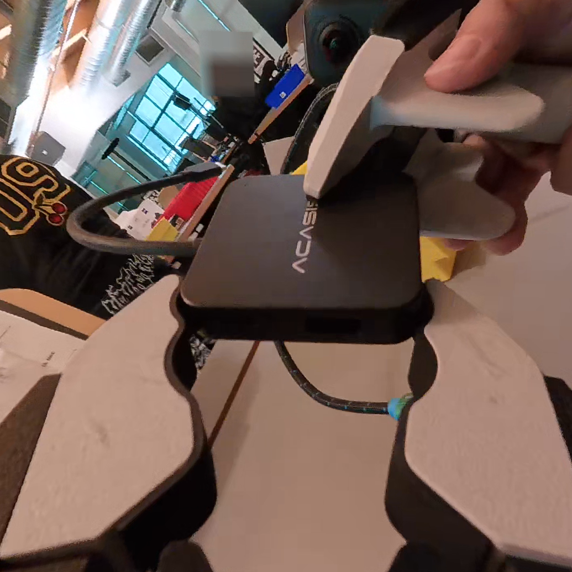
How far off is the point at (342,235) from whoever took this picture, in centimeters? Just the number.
12.9
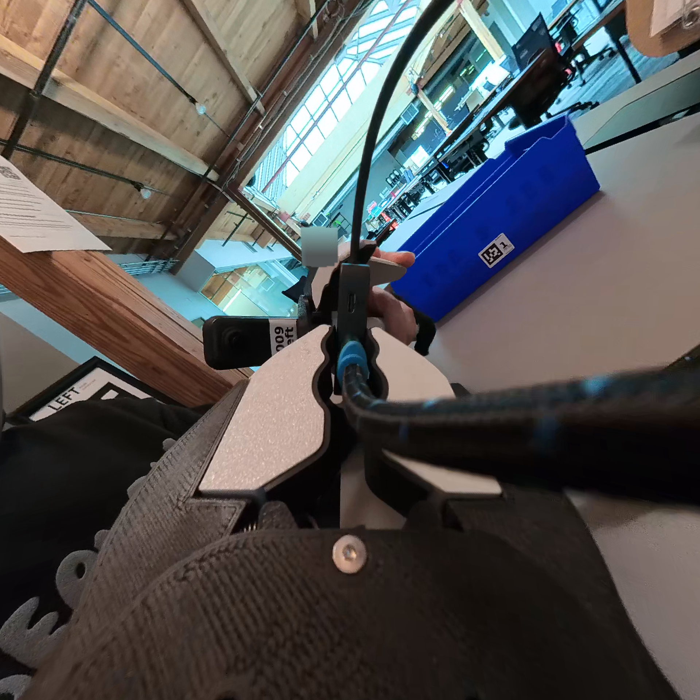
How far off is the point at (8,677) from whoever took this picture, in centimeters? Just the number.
18.6
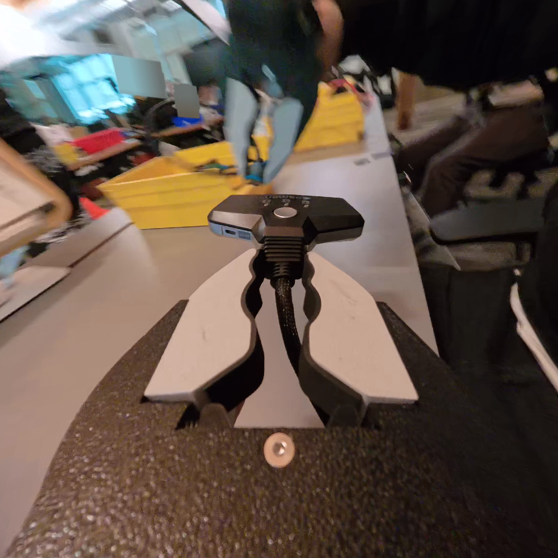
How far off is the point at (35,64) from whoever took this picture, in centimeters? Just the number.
496.1
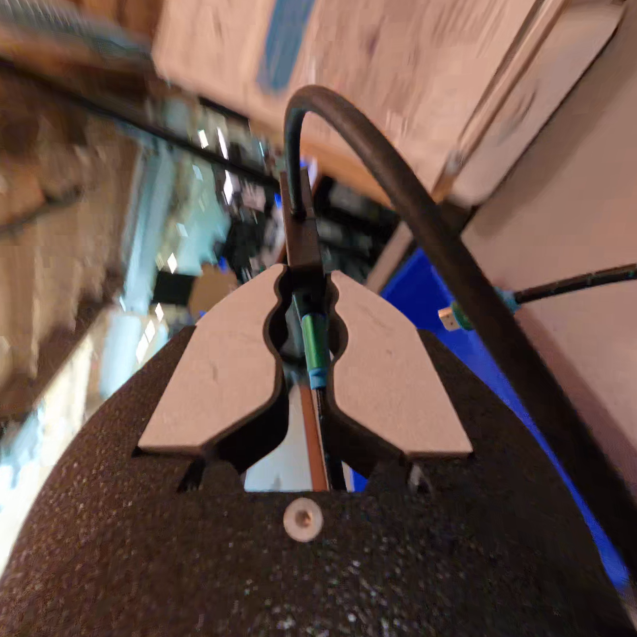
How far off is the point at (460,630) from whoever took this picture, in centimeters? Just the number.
4.2
